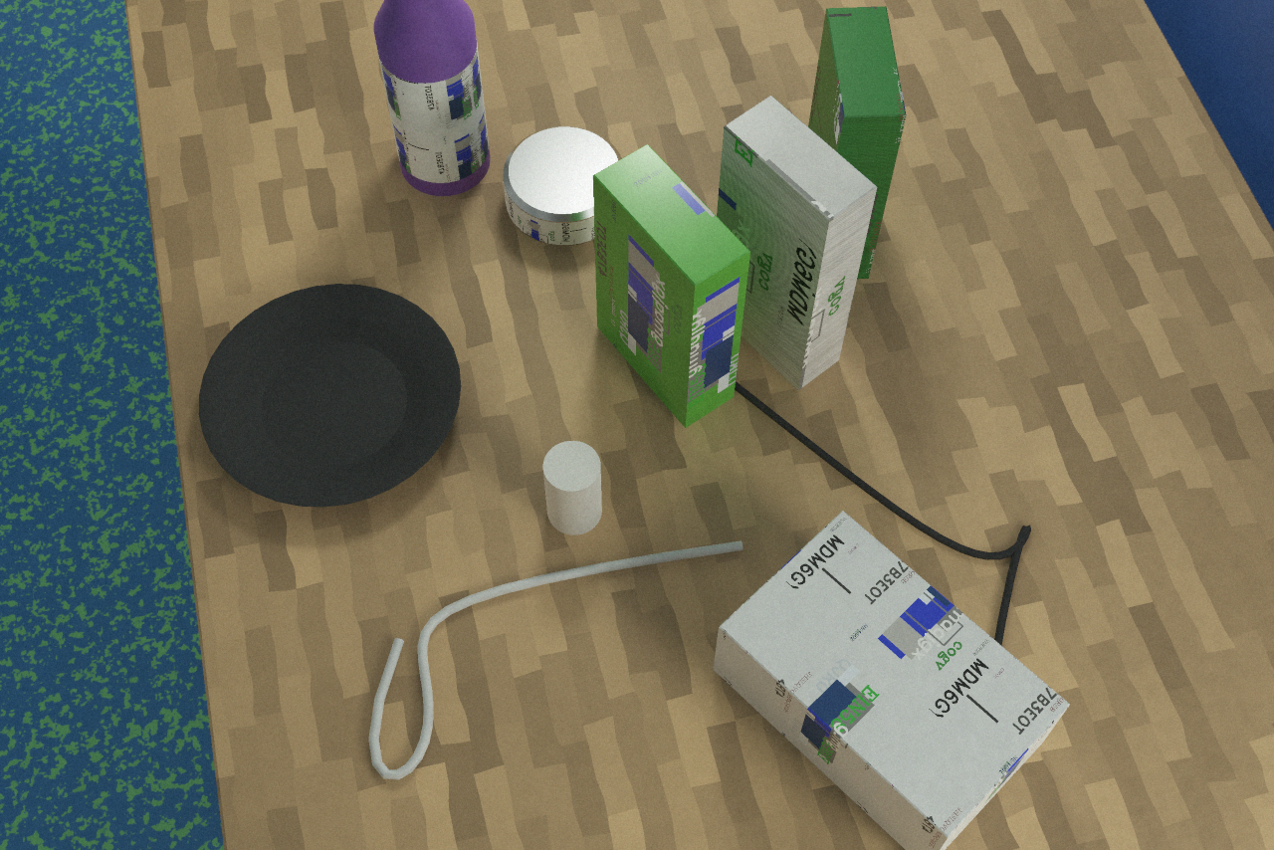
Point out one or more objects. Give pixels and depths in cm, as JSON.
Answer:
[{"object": "plate", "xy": [329, 395], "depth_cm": 102.6}]

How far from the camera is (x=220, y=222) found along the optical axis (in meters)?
1.101

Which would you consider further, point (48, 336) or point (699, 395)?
point (48, 336)

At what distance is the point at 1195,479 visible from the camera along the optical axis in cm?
100.3

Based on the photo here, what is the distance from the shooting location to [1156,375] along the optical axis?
1.042 meters

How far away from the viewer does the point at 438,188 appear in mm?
1106

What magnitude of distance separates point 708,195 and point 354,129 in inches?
10.42

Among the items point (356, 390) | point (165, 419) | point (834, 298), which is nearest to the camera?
point (834, 298)

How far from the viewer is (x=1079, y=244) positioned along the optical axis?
43.14 inches

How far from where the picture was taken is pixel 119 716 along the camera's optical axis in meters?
1.589

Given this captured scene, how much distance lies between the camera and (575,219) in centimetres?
106.4

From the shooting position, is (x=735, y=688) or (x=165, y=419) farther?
(x=165, y=419)

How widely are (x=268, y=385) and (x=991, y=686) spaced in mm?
500

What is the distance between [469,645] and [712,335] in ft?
0.780

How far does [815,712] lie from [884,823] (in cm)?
8.5

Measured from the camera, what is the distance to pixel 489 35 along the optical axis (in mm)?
1191

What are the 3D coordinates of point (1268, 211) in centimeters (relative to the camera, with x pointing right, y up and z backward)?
(47.3, 16.0, -116.9)

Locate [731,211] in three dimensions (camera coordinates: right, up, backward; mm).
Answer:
(58, 132, -962)
